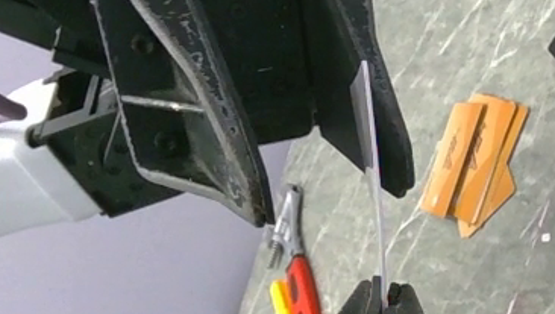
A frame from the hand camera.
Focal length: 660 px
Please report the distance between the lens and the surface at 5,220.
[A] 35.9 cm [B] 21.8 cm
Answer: A
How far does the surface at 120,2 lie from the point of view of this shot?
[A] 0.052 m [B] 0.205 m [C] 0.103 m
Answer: B
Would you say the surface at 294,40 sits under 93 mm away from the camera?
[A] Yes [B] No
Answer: B
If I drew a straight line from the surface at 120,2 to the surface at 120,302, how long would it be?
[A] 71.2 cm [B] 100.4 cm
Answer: A
